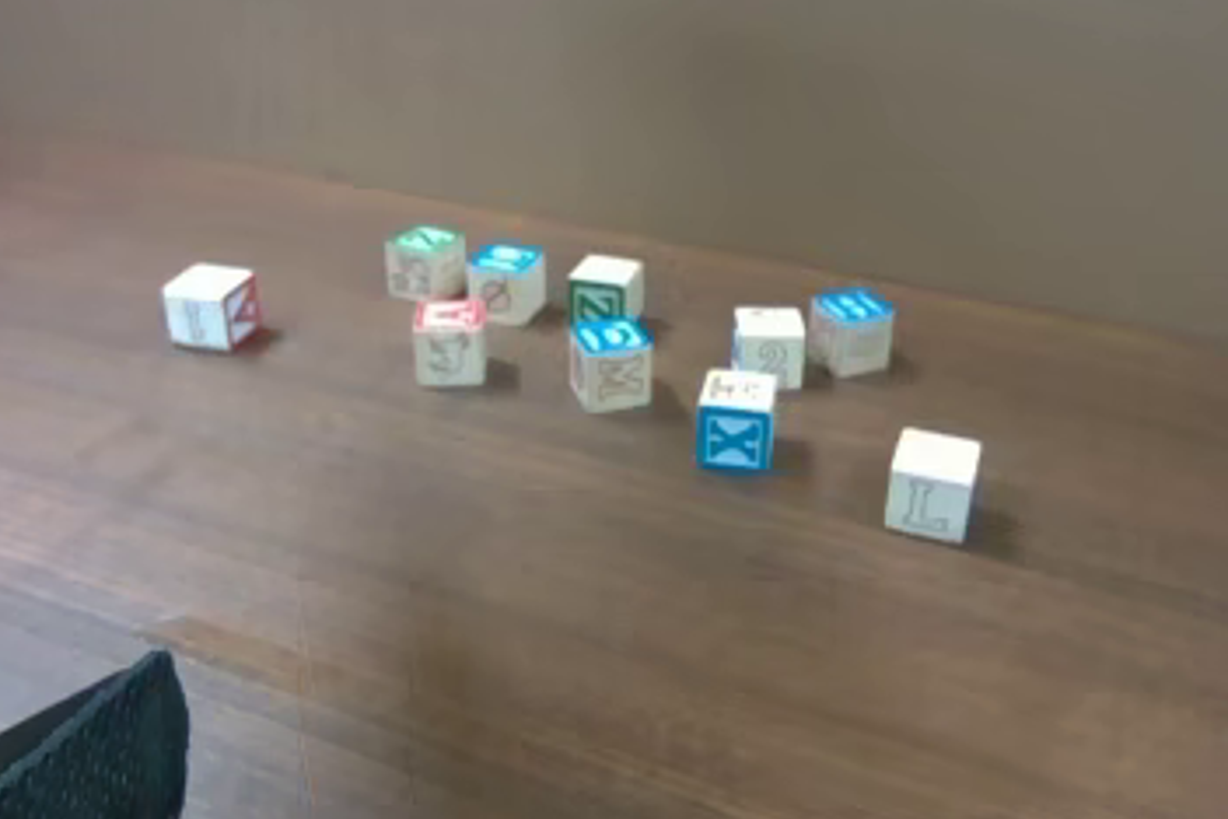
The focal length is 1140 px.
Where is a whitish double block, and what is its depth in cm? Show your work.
Location: (610, 365)
Endpoints: (612, 320), (612, 407)
Span in pixels = 407 − 320 = 87 px
Actual span ≈ 3.8 cm
Depth = focal length × actual span ÷ span in pixels = 1140 × 3.8 ÷ 87 = 49.8 cm
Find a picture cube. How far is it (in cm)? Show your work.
Location: (935, 460)
Endpoints: (921, 537), (941, 434)
Span in pixels = √((941 − 921)² + (537 − 434)²) = 105 px
Actual span ≈ 4.0 cm
Depth = focal length × actual span ÷ span in pixels = 1140 × 4.0 ÷ 105 = 43.4 cm
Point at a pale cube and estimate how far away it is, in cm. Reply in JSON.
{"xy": [509, 264], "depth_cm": 56.7}
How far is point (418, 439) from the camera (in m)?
0.473
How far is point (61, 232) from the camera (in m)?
0.652
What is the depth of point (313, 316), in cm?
57.0
